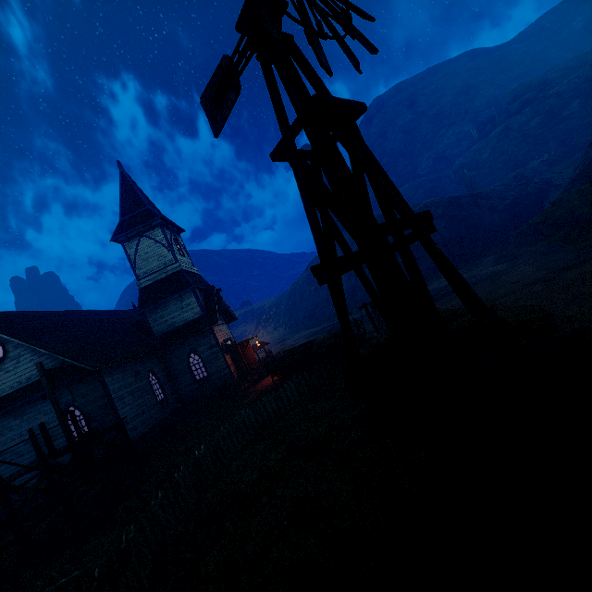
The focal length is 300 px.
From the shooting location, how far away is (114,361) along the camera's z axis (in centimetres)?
1514

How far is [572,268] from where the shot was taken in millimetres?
12914

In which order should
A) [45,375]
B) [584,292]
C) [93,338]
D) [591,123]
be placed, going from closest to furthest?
[584,292]
[45,375]
[93,338]
[591,123]

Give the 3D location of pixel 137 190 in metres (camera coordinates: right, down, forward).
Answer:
(-11.94, -7.97, 22.28)

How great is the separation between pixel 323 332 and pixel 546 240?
20.8m

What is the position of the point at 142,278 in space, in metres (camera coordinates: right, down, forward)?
(-10.93, -1.22, 21.14)

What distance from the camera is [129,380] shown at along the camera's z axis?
16.3 metres

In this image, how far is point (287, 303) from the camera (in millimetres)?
68312

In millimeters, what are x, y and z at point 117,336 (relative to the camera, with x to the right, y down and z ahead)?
(-11631, 2615, 19234)

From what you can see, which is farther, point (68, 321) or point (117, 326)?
point (117, 326)

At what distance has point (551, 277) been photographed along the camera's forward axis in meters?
12.9

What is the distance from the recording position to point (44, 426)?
10266mm

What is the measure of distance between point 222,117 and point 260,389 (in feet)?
51.5

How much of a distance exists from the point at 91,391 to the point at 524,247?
31.2m

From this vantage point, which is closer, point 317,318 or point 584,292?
point 584,292

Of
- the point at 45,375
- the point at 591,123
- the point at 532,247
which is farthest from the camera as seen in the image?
the point at 591,123

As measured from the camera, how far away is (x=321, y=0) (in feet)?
11.6

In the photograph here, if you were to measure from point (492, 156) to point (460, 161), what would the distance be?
10.1 m

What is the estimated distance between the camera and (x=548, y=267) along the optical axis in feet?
49.4

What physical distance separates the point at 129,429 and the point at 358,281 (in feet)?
122

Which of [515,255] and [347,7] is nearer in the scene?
[347,7]

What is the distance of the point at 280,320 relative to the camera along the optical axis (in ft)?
210

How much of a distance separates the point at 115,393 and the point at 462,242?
3808 centimetres
